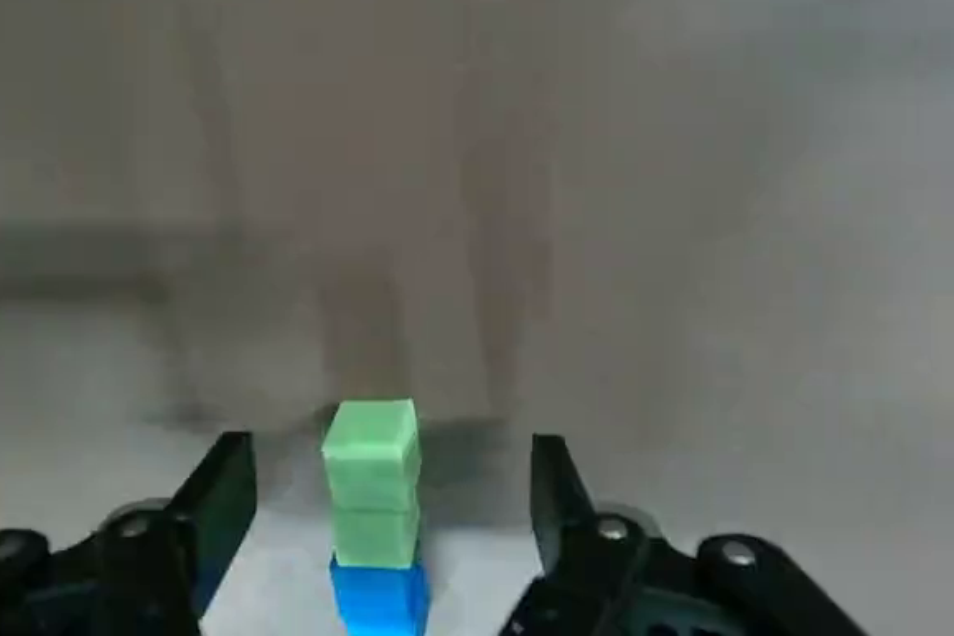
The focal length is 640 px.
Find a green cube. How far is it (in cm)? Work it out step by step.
Location: (369, 447)
Edges: (370, 401), (370, 509)
Size in the image = 509 - 401 = 108 px
Actual size ≈ 2.6 cm
Depth = focal length * actual size / size in the image = 640 * 2.6 / 108 = 15.4 cm
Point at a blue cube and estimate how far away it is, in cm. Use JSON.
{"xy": [384, 602], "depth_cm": 16.2}
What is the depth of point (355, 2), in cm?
13.4
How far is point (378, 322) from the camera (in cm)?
15.9
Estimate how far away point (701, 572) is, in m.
0.097
